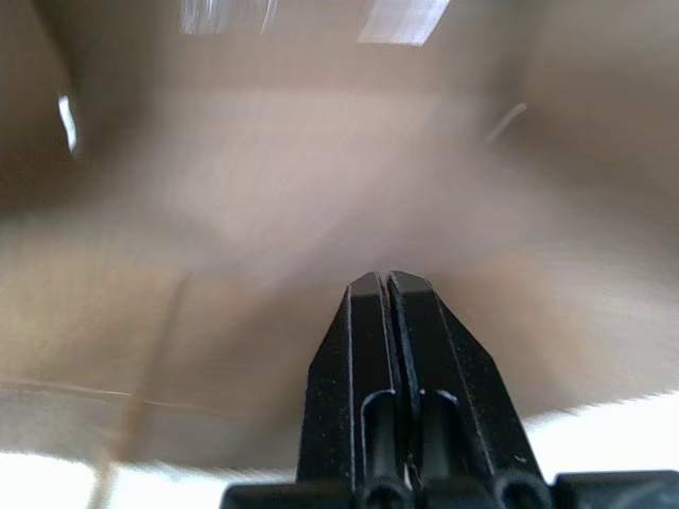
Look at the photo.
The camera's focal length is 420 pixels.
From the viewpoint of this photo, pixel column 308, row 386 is 65 millimetres away.
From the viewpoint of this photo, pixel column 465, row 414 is 61 millimetres away.
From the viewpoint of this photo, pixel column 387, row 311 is 78 millimetres away.
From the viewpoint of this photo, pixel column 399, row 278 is 87 millimetres away.
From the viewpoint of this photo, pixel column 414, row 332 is 72 millimetres away.
